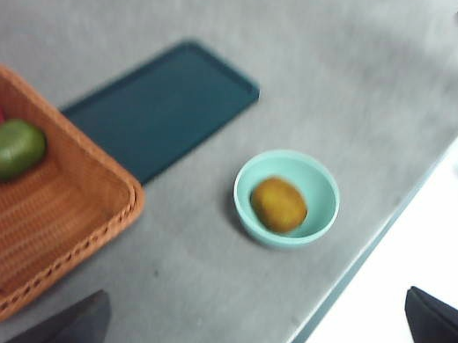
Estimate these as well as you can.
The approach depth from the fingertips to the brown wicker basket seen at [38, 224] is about 29.8cm.
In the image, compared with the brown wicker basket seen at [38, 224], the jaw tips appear lower.
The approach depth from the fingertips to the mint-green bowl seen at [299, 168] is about 37.4cm.
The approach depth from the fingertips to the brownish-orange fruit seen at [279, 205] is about 32.3cm.
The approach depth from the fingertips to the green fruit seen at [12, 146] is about 32.1cm.
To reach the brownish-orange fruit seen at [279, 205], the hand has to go right.
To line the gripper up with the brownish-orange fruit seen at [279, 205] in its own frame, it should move 2.2cm right and 9.1cm down.
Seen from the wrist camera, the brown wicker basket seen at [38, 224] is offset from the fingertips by 24.2cm left.
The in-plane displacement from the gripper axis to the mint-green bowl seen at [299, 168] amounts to 4.8cm right and 6.1cm down.
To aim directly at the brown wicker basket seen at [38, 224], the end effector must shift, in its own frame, down.
